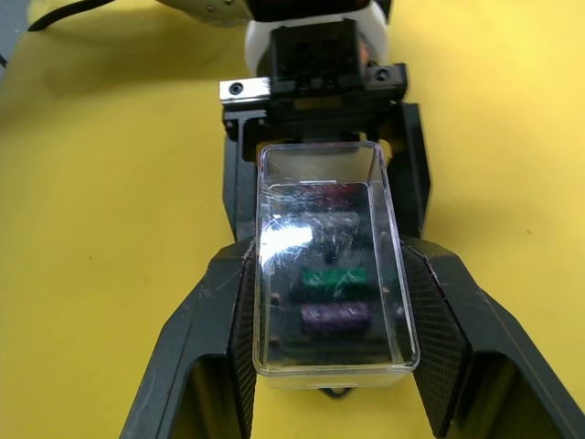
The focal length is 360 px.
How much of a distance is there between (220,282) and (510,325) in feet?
0.180

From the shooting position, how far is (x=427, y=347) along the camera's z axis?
0.075 m

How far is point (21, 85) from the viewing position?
184 millimetres

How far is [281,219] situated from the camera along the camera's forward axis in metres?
0.097

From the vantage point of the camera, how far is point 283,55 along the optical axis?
0.433 feet

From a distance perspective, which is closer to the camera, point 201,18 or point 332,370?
point 332,370

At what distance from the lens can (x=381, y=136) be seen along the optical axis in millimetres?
146

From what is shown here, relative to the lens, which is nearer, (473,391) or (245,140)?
(473,391)

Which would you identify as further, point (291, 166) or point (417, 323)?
point (291, 166)

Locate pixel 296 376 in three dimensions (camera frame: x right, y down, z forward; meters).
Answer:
(0.000, 0.034, 0.077)

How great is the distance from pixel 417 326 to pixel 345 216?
1.29 inches

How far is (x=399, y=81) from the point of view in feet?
0.414

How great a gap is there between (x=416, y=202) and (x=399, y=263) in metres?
0.042

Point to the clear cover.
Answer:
(328, 273)

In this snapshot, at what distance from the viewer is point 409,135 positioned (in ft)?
0.417

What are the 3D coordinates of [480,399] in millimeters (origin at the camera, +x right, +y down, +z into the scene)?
(32, 31, 61)

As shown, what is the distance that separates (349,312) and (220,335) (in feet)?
0.107

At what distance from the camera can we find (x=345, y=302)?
0.272 feet
